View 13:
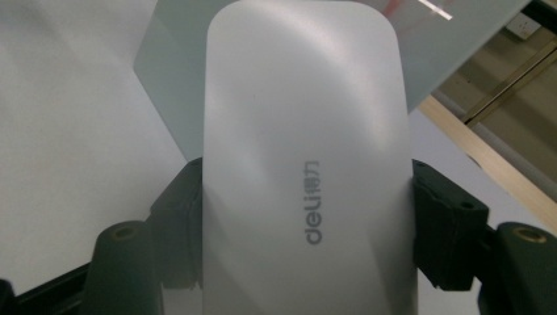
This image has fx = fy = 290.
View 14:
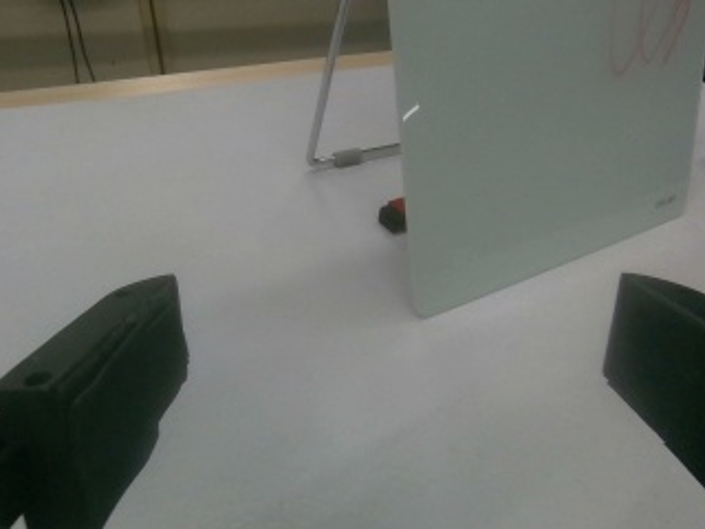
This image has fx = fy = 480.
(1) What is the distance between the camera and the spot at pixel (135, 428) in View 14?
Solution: about 0.071 metres
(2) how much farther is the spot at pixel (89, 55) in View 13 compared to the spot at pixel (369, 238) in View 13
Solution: about 0.186 metres
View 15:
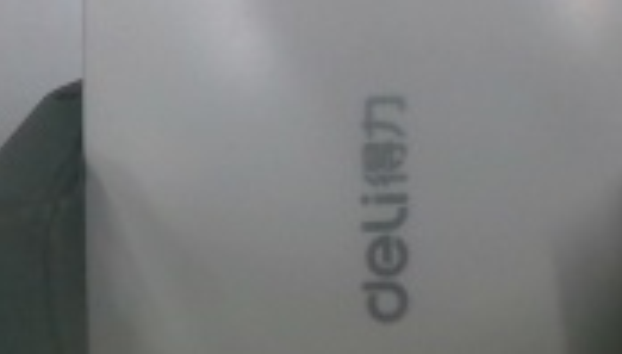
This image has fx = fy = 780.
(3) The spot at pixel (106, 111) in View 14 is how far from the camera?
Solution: about 0.435 metres
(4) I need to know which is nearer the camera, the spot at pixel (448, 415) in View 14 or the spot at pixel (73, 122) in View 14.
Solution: the spot at pixel (448, 415) in View 14
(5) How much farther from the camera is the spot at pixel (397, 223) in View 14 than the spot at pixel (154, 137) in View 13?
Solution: 0.045 metres
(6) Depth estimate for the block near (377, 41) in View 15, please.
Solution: about 0.081 metres
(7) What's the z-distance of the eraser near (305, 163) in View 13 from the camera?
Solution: about 0.082 metres
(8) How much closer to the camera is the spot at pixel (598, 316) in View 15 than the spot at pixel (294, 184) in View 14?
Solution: 0.243 metres
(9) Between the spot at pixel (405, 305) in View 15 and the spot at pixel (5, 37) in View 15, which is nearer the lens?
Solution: the spot at pixel (405, 305) in View 15
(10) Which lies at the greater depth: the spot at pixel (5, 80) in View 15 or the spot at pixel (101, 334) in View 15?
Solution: the spot at pixel (5, 80) in View 15
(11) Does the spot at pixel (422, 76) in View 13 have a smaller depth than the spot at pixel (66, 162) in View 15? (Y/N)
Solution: N
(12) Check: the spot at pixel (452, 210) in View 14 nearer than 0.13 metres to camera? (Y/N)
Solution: N
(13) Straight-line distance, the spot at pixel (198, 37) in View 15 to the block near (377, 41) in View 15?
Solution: about 0.019 metres
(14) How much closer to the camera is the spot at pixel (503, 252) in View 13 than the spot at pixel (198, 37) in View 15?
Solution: 0.022 metres
